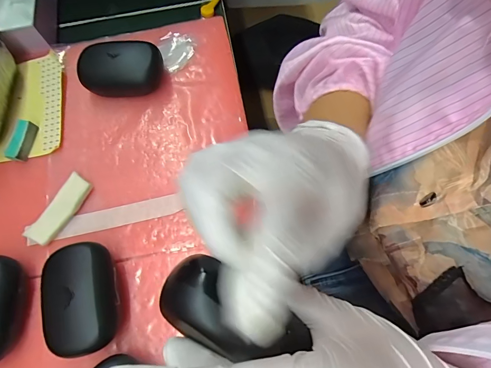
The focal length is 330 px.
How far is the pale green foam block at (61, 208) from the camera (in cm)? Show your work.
Edge pixels: (83, 178), (29, 242)
Physical span ≈ 7.8 cm
Span in pixels = √((83 − 29)² + (242 − 178)²) = 84 px
Depth = focal length × physical span / span in pixels = 330 × 7.8 / 84 = 30.6 cm
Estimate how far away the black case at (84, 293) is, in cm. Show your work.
Edge pixels: (80, 242), (80, 356)
Physical span ≈ 9.2 cm
Span in pixels = 356 − 242 = 114 px
Depth = focal length × physical span / span in pixels = 330 × 9.2 / 114 = 26.6 cm
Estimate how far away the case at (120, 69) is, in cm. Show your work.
Edge pixels: (77, 69), (163, 69)
Physical span ≈ 9.2 cm
Span in pixels = 163 − 77 = 86 px
Depth = focal length × physical span / span in pixels = 330 × 9.2 / 86 = 35.3 cm
